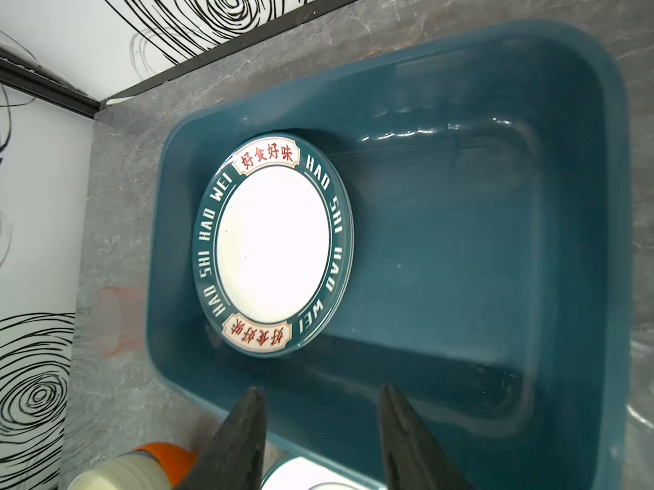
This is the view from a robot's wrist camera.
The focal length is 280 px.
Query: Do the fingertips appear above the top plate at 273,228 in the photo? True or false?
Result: False.
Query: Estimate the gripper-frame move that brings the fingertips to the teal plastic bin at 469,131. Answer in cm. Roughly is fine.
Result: It's 12 centimeters right, 6 centimeters up and 16 centimeters forward.
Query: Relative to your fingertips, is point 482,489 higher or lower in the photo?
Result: In the photo, point 482,489 appears lower than the fingertips.
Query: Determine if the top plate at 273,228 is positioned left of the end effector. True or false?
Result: True
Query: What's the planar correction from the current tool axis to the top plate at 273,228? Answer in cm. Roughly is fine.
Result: To line the gripper up with the top plate at 273,228 in its own frame, it should move 4 centimeters left and 3 centimeters down.
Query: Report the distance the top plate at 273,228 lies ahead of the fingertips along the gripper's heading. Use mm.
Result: Around 198 millimeters forward.
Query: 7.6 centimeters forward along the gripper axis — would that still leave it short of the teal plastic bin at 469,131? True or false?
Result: True
